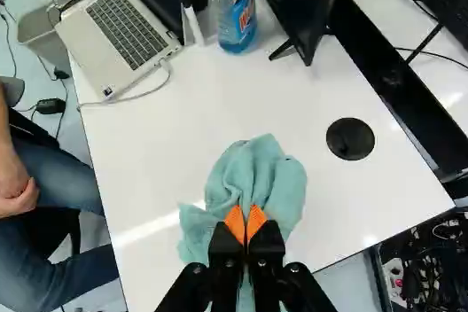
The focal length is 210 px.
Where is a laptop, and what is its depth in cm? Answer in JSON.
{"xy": [114, 36], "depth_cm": 52.0}
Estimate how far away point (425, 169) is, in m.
0.385
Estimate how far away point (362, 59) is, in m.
0.459
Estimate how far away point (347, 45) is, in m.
0.471
